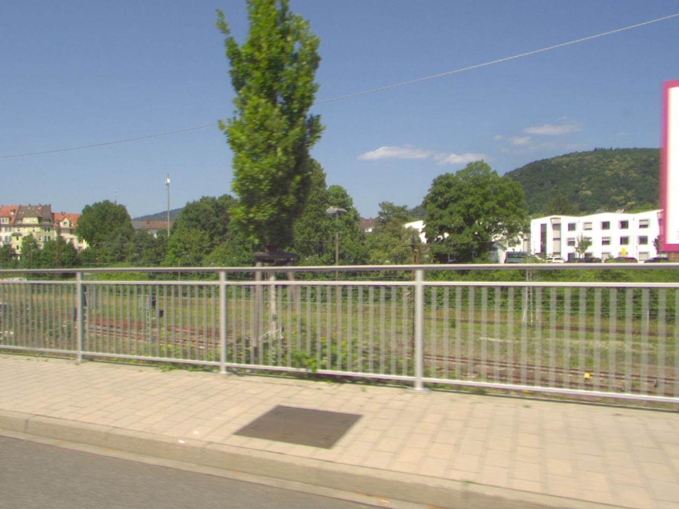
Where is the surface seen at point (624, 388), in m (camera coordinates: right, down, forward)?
(18.57, 8.45, 35.86)

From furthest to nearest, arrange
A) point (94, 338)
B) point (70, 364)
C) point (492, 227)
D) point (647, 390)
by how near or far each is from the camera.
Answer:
point (492, 227) > point (647, 390) > point (94, 338) > point (70, 364)

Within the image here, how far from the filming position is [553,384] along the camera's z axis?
3671 cm

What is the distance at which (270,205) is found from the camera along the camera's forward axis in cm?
729

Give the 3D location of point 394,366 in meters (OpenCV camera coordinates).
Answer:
(4.32, 8.58, 41.94)

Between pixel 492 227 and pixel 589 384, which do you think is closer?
pixel 589 384

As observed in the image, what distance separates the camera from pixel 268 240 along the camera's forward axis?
25.5 feet

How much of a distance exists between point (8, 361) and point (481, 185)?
78939 millimetres

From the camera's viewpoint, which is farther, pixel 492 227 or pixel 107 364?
pixel 492 227

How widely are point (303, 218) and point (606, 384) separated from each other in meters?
35.4

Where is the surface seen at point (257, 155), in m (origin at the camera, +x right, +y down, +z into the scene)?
(-1.14, -1.32, 7.19)

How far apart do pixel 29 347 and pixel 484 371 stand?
121 ft

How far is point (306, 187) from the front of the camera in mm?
7997

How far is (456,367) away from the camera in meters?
41.5

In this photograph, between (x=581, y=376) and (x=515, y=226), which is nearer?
(x=581, y=376)

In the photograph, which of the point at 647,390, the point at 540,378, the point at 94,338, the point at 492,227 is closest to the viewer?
the point at 94,338

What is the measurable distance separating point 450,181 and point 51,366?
3090 inches

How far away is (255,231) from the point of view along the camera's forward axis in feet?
24.8

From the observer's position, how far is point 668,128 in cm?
508

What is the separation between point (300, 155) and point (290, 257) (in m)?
1.46

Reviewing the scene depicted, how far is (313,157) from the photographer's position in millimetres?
8314

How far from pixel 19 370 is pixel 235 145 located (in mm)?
4144

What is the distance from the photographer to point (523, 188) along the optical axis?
3189 inches
